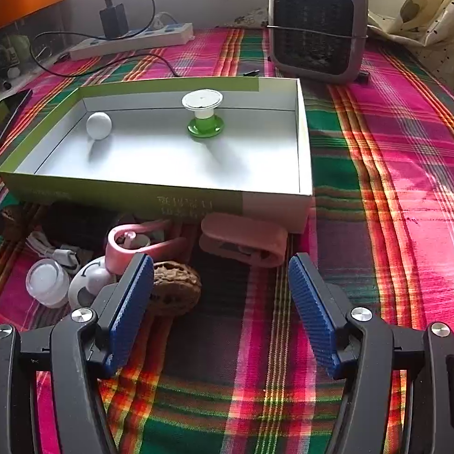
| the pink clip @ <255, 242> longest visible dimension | 1.8 in |
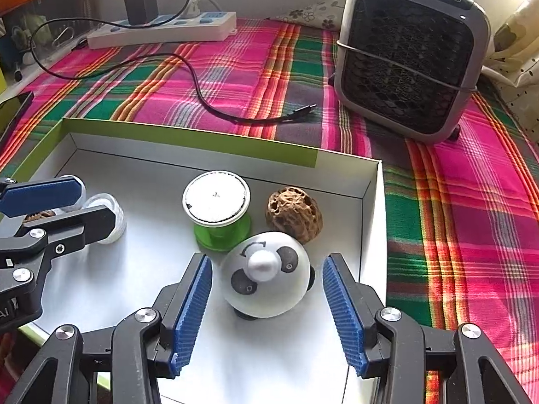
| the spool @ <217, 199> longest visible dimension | 1.7 in |
